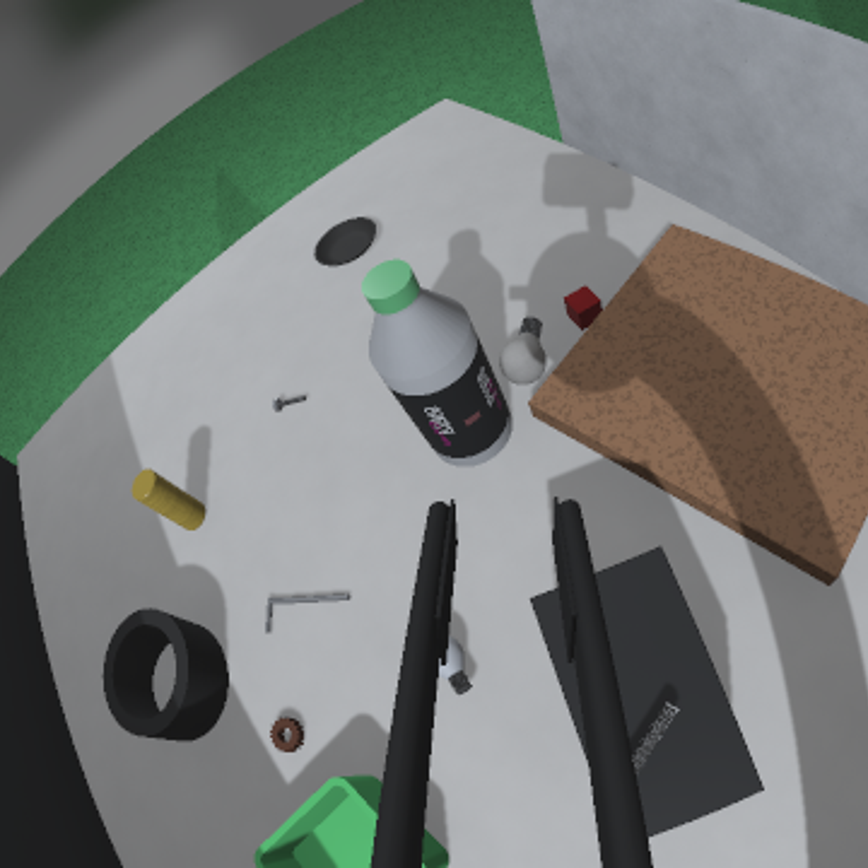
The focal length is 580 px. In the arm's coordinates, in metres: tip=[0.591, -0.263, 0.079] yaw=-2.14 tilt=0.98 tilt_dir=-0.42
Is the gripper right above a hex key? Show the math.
Hex key: pixel (305, 599)
Going straight down, the gripper lands at: (579, 630)
Offset right in the picture ≈ -0.211 m
Offset up in the picture ≈ 0.046 m
Picture right, in the arm's axes = (cos(yaw), sin(yaw)) = (cos(-2.14), sin(-2.14)) = (-0.539, -0.842)
Picture up, in the arm's axes = (-sin(yaw), cos(yaw)) = (0.842, -0.539)
Move = offset right · picture right + offset up · picture up = -0.211 · (-0.539, -0.842) + 0.046 · (0.842, -0.539) = (0.152, 0.153) m
New position = tip + move = (0.591, -0.263) + (0.152, 0.153) = (0.743, -0.110) m
Length of the move = √(0.152² + 0.153²) = 0.216 m
Lined up (within 0.02 m)? 0.216 ≥ 0.02, so no
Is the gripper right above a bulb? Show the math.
Bulb: pixel (454, 669)
Going straight down, the gripper lands at: (579, 630)
Offset right in the picture ≈ -0.087 m
Offset up in the picture ≈ -0.007 m
Picture right, in the arm's axes = (cos(yaw), sin(yaw)) = (cos(-2.14), sin(-2.14)) = (-0.539, -0.842)
Picture up, in the arm's axes = (-sin(yaw), cos(yaw)) = (0.842, -0.539)
Move = offset right · picture right + offset up · picture up = -0.087 · (-0.539, -0.842) + (-0.007) · (0.842, -0.539) = (0.041, 0.077) m
New position = tip + move = (0.591, -0.263) + (0.041, 0.077) = (0.632, -0.186) m
Length of the move = √(0.041² + 0.077²) = 0.087 m
Lined up (within 0.02 m)? 0.087 ≥ 0.02, so no
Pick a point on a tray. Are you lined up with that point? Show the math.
Tray: pixel (336, 830)
Going straight down, the gripper lands at: (579, 630)
Offset right in the picture ≈ -0.178 m
Offset up in the picture ≈ -0.122 m
Picture right, in the arm's axes = (cos(yaw), sin(yaw)) = (cos(-2.14), sin(-2.14)) = (-0.539, -0.842)
Picture up, in the arm's axes = (-sin(yaw), cos(yaw)) = (0.842, -0.539)
Move = offset right · picture right + offset up · picture up = -0.178 · (-0.539, -0.842) + (-0.122) · (0.842, -0.539) = (-0.007, 0.216) m
New position = tip + move = (0.591, -0.263) + (-0.007, 0.216) = (0.584, -0.047) m
Length of the move = √((-0.007)² + 0.216²) = 0.216 m
Lined up (within 0.02 m)? 0.216 ≥ 0.02, so no
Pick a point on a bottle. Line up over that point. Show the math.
Bottle: pixel (435, 367)
Going straight down, the gripper lands at: (579, 630)
Offset right in the picture ≈ -0.069 m
Offset up in the picture ≈ 0.149 m
Picture right, in the arm's axes = (cos(yaw), sin(yaw)) = (cos(-2.14), sin(-2.14)) = (-0.539, -0.842)
Picture up, in the arm's axes = (-sin(yaw), cos(yaw)) = (0.842, -0.539)
Move = offset right · picture right + offset up · picture up = -0.069 · (-0.539, -0.842) + 0.149 · (0.842, -0.539) = (0.163, -0.022) m
New position = tip + move = (0.591, -0.263) + (0.163, -0.022) = (0.754, -0.285) m
Length of the move = √(0.163² + (-0.022)²) = 0.164 m
Already lined up (within 0.02 m)? 0.164 ≥ 0.02, so no
